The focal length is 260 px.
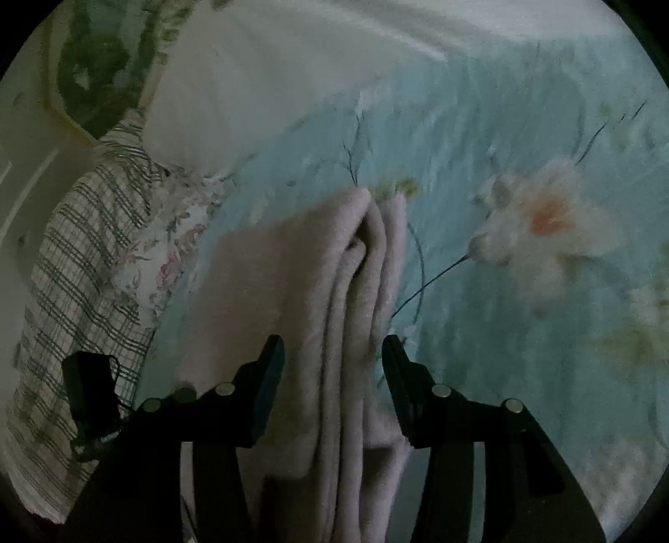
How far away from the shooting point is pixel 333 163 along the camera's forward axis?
0.288 m

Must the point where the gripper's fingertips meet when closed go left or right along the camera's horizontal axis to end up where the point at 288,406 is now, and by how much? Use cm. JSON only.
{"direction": "left", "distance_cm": 2.3}

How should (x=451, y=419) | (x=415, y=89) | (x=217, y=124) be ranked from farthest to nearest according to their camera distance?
(x=217, y=124) → (x=415, y=89) → (x=451, y=419)

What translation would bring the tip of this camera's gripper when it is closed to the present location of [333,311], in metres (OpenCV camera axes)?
(-0.001, -0.016, 0.006)

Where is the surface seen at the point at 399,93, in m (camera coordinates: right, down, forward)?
(0.084, -0.228, 0.260)

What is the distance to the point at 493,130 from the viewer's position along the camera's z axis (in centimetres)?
15.9

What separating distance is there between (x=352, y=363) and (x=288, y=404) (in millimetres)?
39

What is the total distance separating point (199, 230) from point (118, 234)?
28.4 cm

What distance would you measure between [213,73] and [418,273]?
19.31 inches

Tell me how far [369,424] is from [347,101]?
0.398m

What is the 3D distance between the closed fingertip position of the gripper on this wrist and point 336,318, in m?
0.014

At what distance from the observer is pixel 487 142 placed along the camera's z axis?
0.162 meters

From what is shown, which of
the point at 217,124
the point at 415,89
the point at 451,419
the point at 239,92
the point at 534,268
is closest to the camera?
the point at 451,419

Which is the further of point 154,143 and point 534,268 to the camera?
point 154,143

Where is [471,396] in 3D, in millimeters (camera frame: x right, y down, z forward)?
(68, 60, 102)

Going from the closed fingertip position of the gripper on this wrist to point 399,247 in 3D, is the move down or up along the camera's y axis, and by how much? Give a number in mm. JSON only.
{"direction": "up", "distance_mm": 54}

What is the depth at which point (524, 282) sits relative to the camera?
0.362ft

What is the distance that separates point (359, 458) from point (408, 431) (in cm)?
4.3

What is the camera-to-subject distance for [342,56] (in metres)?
0.282

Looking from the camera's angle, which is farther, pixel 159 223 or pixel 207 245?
pixel 159 223

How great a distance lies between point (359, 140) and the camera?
0.273 meters

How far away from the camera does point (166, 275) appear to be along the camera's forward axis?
0.518 m

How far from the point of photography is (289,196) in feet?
1.057

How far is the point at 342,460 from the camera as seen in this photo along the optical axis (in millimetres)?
97

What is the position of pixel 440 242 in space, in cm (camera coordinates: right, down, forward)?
(7.3, -2.1, 16.3)

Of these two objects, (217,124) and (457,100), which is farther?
(217,124)

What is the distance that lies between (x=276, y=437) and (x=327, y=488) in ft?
0.124
